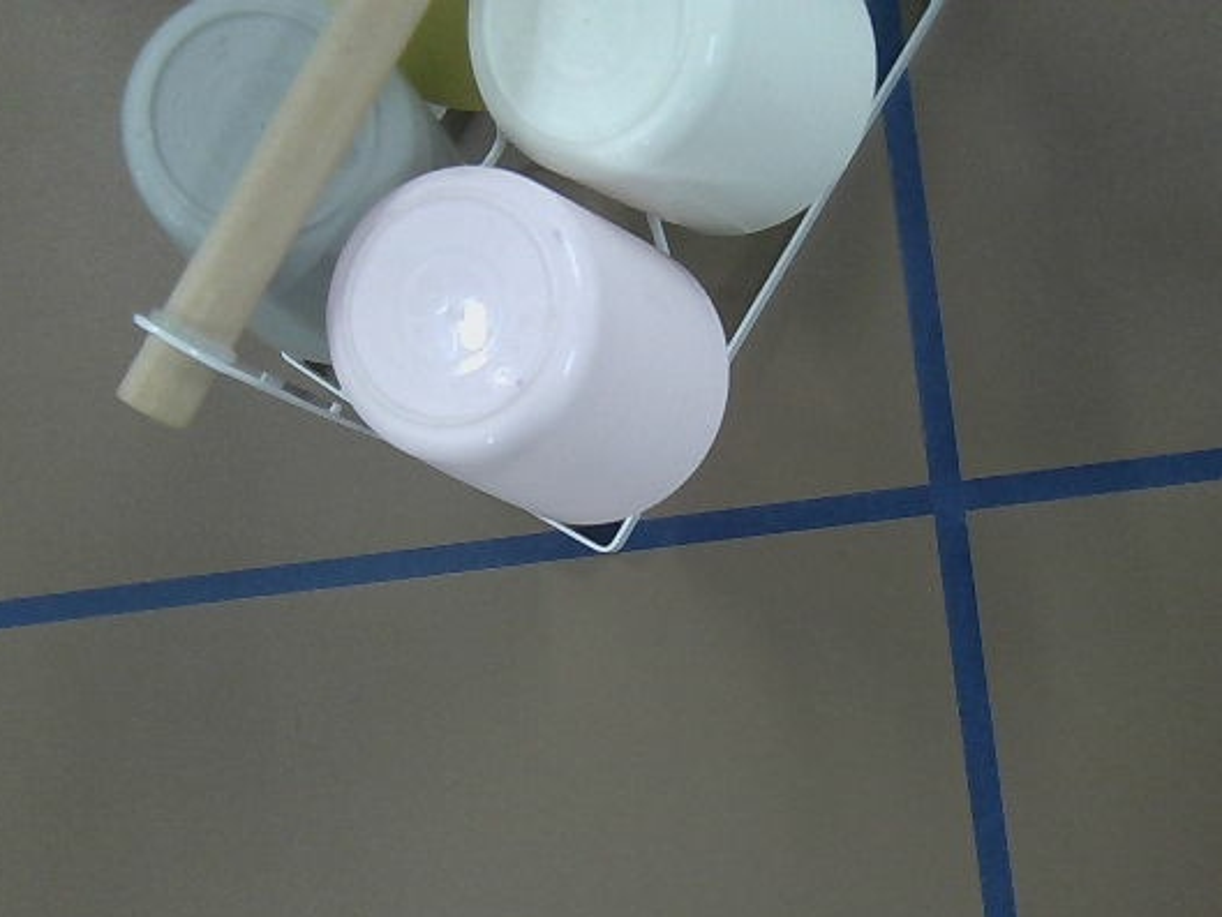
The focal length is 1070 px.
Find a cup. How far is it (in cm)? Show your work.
Position in the image: (518, 340)
Endpoints: (461, 479), (594, 215)
Span in pixels = sqrt((594 - 461)**2 + (479 - 215)**2) = 296 px
Actual span ~ 5.9 cm
Distance from the camera = focal length * actual span / span in pixels = 1070 * 5.9 / 296 = 21.3 cm
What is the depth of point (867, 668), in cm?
35.4
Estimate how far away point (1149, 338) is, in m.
0.344
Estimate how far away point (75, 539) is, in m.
0.390
